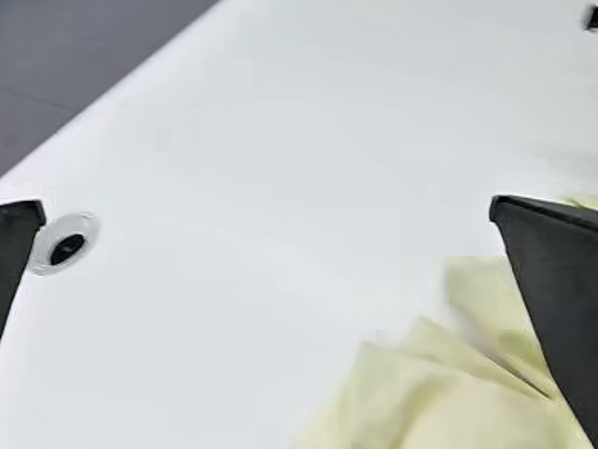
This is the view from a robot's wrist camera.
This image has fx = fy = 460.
Would you say the spot at pixel (568, 275) or the spot at pixel (497, 299) is farther from the camera? Answer: The spot at pixel (497, 299)
So how much further back is the spot at pixel (367, 97) than the spot at pixel (377, 238), then in cm? Round it. Answer: 10 cm
What's the distance between the spot at pixel (83, 226) and the spot at pixel (26, 242) in cm? Round it. Answer: 32 cm
Depth of the spot at pixel (83, 226) from the viewer in cm? Round it. Answer: 39 cm
Need depth of the spot at pixel (95, 278) from the camera. Give it in cm. Round it. Answer: 35 cm
Judging from the image, how far is the spot at pixel (497, 299) from the spot at pixel (367, 97) in cm? Round it. Answer: 23 cm
